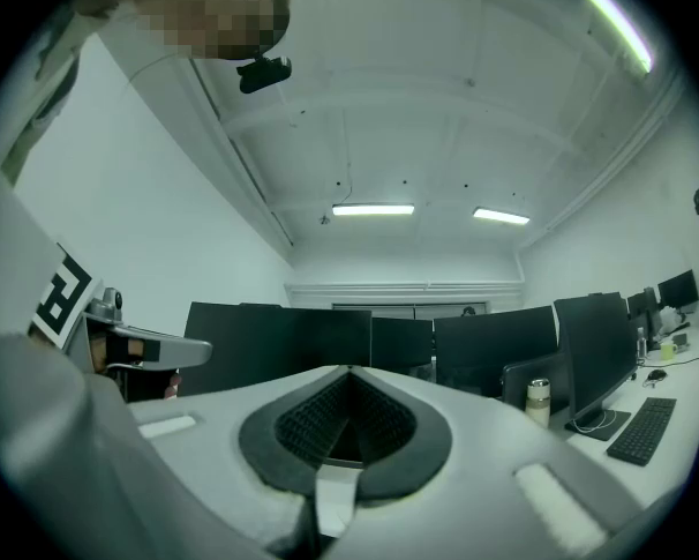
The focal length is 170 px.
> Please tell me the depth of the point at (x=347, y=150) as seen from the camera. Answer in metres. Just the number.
2.12
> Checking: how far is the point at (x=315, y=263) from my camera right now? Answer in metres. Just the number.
3.66
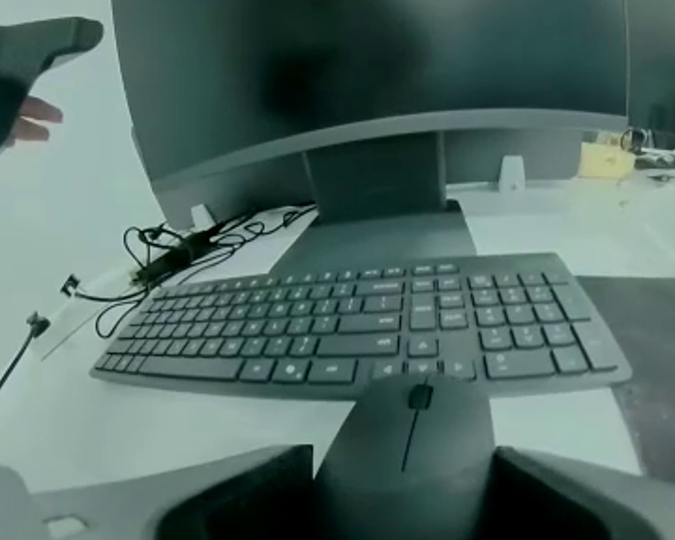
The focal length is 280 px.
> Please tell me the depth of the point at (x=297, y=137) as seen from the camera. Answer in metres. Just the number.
0.28
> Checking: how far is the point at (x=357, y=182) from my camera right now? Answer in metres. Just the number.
0.36
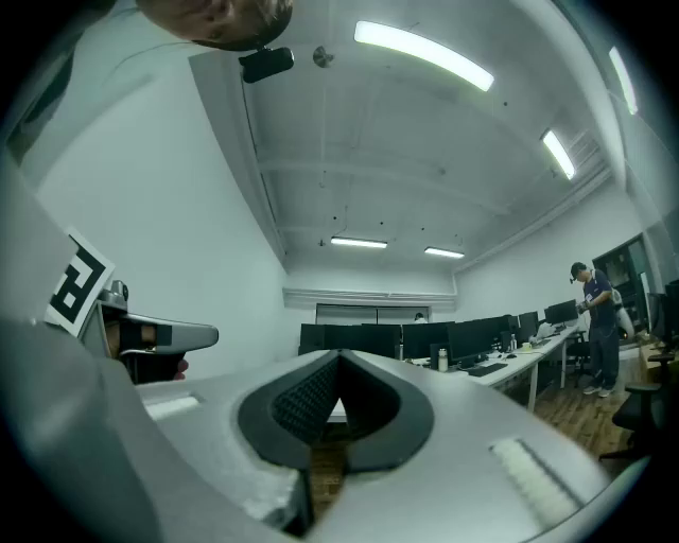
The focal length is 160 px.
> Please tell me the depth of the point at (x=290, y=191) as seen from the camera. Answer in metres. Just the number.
2.83
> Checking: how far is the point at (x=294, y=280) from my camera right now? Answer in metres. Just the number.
4.19
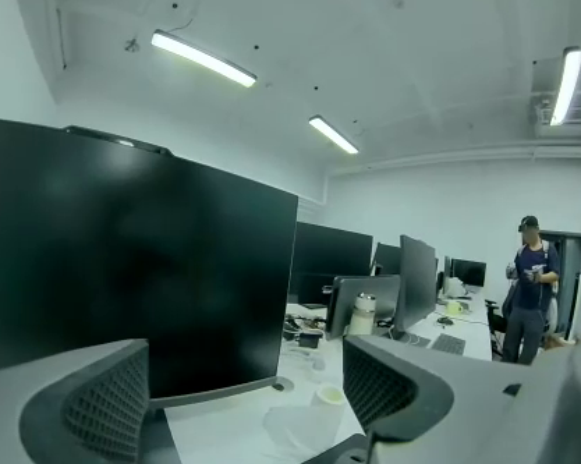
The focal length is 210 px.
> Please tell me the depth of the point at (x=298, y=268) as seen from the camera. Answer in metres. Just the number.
0.95
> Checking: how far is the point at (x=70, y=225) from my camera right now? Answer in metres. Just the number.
0.14
